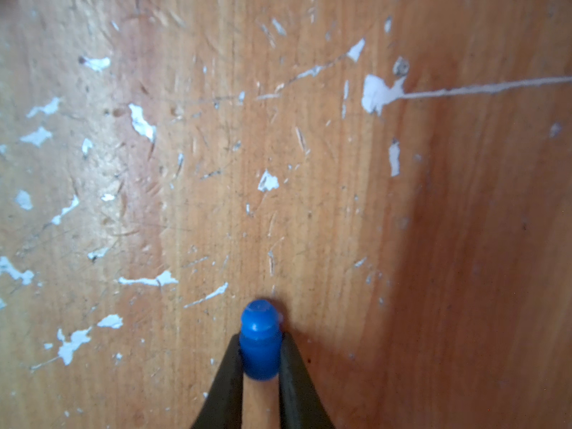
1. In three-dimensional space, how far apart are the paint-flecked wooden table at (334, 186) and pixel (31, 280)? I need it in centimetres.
Close to 12.0 centimetres.
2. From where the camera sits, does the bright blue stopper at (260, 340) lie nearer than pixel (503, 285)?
Yes.
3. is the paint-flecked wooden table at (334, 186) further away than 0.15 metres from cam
No.
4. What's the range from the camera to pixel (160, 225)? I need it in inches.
Estimated at 3.3 inches.
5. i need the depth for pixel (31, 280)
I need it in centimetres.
Pixel (31, 280) sits about 8.3 centimetres away.
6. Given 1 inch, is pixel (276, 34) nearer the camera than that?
No.
